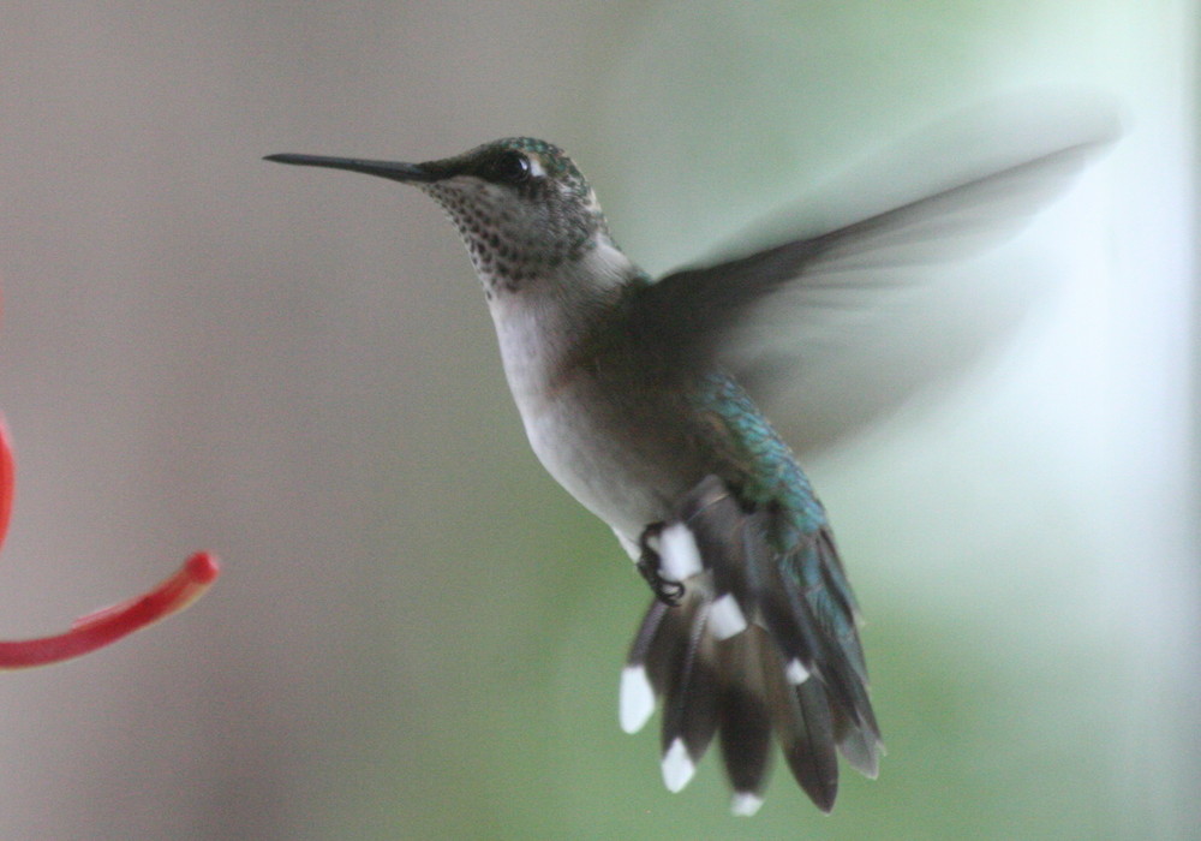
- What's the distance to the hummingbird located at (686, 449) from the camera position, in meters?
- Close to 0.179 meters.
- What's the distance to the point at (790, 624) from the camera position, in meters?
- Close to 0.171 meters.
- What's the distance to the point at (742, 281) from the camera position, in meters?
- Close to 0.162 meters.
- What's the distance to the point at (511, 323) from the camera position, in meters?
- Close to 0.172 meters.
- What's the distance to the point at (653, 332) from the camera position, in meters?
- Close to 0.173 meters.
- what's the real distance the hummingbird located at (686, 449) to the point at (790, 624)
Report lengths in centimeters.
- It's about 2.0 centimeters.
